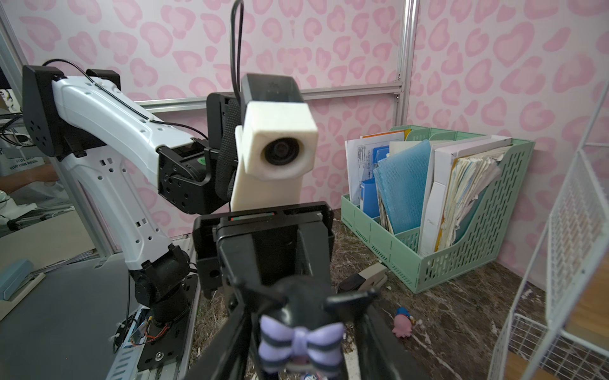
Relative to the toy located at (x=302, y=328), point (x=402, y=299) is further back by 37.3 centimeters.
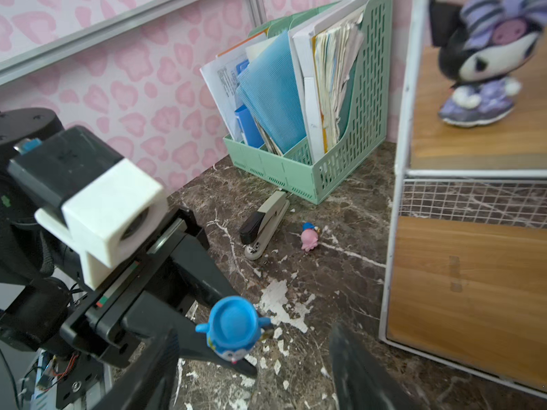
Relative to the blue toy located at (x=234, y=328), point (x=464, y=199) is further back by 30.2 centimeters.
